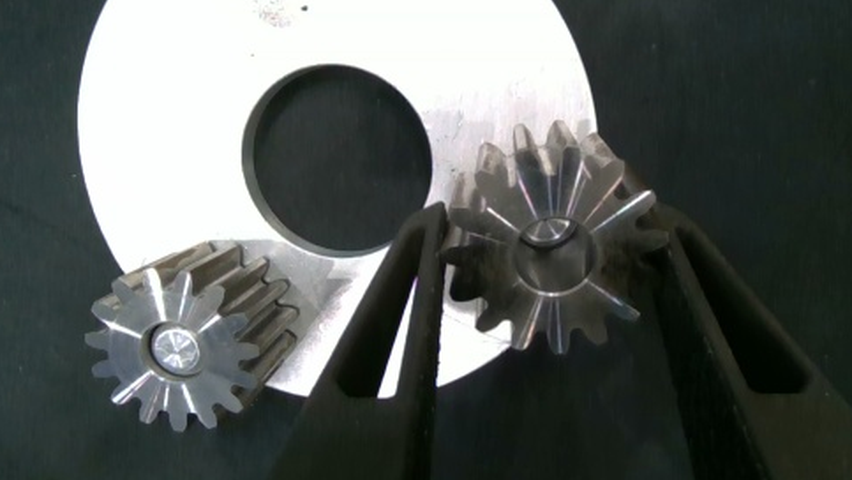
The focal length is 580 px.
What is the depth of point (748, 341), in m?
0.089
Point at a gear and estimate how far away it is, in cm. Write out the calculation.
Position in the image: (194, 341)
Endpoints: (161, 259), (226, 410)
Size in the image = √((226 − 161)² + (410 − 259)²) = 164 px
Real size ≈ 3.9 cm
Depth = focal length × real size / size in the image = 580 × 3.9 / 164 = 13.8 cm
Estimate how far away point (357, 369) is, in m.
0.083
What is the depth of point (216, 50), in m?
0.146
